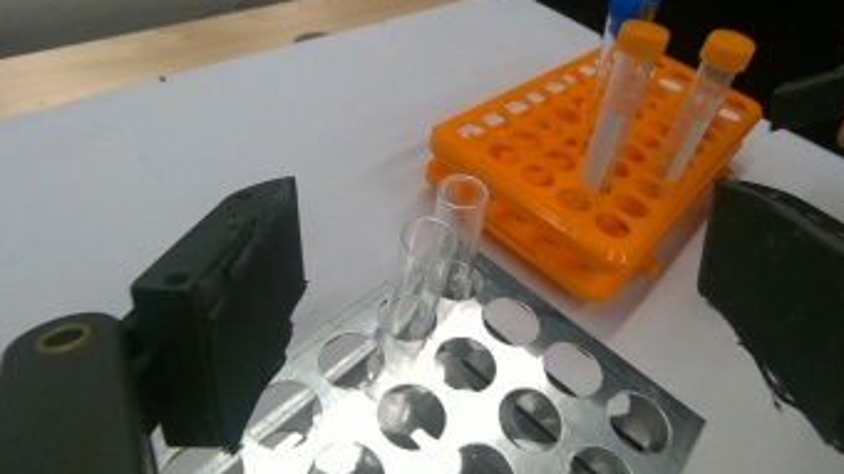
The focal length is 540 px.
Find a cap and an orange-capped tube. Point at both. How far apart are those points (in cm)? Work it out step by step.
Cap: pixel (726, 53), depth: about 24.1 cm
Orange-capped tube: pixel (641, 40), depth: about 23.0 cm
Gap across the image: about 4.2 cm
Depth gap = 24.1 - 23.0 = 1.1 cm
Distance = sqrt(gap across the image^2 + depth gap^2) = sqrt(4.2^2 + 1.1^2) = 4.3 cm
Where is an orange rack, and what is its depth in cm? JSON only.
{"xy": [587, 234], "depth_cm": 25.0}
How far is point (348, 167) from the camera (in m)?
0.328
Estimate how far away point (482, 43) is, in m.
0.489
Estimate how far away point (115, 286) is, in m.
0.237
